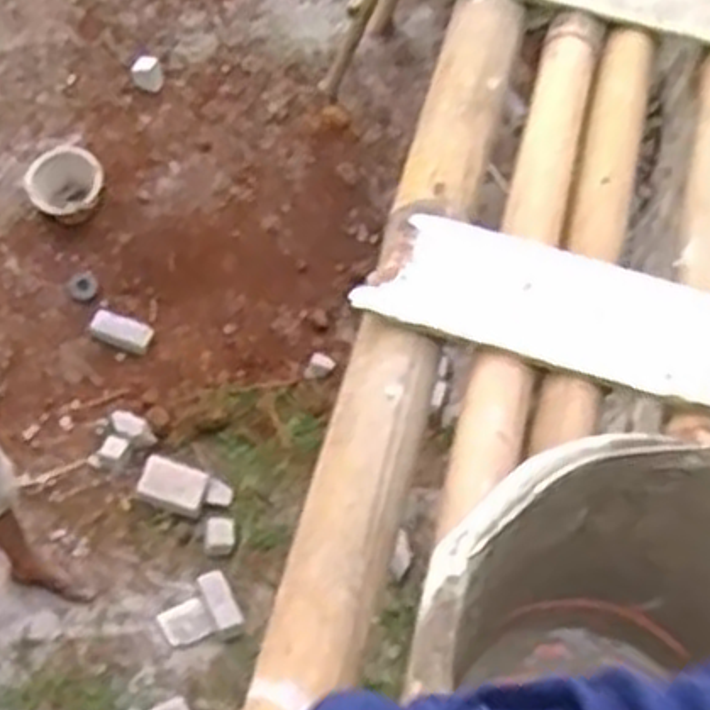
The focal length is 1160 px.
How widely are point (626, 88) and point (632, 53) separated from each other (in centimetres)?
5.5

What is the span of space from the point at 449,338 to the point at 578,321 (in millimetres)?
114

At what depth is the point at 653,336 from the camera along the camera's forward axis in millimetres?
984

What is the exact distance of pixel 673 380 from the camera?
966 millimetres

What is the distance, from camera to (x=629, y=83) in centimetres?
118.1

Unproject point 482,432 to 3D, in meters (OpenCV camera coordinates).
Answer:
(0.099, 0.061, 0.906)

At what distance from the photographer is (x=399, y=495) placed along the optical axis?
88.7cm

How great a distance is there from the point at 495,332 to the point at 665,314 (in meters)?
0.152

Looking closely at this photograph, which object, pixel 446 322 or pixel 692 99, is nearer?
pixel 446 322

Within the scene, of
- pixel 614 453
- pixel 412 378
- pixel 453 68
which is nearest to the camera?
pixel 614 453

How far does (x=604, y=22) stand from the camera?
1.218 metres

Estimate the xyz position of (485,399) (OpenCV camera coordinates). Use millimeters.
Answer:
(103, 35, 927)

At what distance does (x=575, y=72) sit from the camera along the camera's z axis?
117.9 cm

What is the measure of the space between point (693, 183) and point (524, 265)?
23.1 centimetres

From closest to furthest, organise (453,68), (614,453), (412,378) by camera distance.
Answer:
(614,453) < (412,378) < (453,68)

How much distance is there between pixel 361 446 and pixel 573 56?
51.7 cm

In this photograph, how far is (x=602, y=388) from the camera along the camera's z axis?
96.2 centimetres

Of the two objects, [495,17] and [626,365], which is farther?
[495,17]

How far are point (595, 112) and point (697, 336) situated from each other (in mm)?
281

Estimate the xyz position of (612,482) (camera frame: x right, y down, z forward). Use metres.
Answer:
(0.156, 0.077, 0.709)

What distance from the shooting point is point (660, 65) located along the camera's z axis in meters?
1.240

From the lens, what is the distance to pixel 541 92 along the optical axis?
3.814 ft
